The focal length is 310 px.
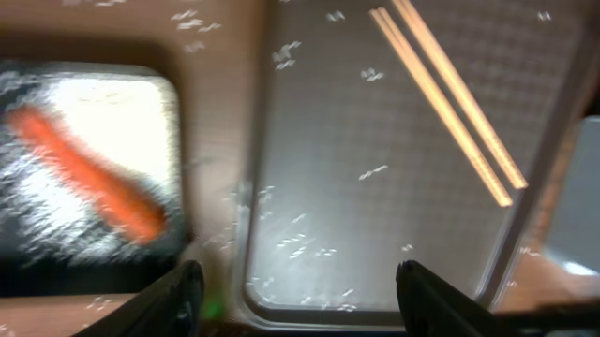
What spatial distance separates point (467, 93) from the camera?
278 millimetres

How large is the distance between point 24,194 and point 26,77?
96 mm

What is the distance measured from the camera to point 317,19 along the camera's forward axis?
0.799ft

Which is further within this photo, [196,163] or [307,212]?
[307,212]

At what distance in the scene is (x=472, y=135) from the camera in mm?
292

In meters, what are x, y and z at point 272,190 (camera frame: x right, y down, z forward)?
(-0.028, 0.020, 0.283)

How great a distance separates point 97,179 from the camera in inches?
9.47

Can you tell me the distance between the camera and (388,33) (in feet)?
0.832

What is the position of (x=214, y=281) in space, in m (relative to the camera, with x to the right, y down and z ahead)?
(-0.089, 0.113, 0.305)

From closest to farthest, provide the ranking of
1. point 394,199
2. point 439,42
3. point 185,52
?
point 185,52, point 439,42, point 394,199

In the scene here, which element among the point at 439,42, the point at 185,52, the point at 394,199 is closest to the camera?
the point at 185,52

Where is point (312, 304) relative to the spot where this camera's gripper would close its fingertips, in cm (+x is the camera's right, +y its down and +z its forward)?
(1.2, 11.3, 23.3)

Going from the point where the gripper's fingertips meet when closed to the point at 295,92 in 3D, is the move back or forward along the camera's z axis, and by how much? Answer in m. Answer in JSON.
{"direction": "forward", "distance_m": 0.164}

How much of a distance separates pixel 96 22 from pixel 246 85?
4.66 inches

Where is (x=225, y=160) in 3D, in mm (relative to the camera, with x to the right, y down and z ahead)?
(-68, -8, 271)

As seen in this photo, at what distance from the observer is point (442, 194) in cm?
30.7

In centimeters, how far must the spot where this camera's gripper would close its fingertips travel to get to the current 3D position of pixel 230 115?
19.2

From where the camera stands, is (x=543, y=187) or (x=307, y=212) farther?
(x=543, y=187)

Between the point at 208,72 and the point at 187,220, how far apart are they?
13.4 cm

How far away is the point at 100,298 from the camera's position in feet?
0.959

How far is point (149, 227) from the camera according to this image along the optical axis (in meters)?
0.255

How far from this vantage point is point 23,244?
0.263 meters

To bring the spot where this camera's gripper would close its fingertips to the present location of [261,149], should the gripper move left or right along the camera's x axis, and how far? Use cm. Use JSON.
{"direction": "left", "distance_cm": 3.5}

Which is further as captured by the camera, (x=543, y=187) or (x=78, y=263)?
(x=543, y=187)

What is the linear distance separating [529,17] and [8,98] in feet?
1.415

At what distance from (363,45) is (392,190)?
137 mm

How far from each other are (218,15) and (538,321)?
0.501 meters
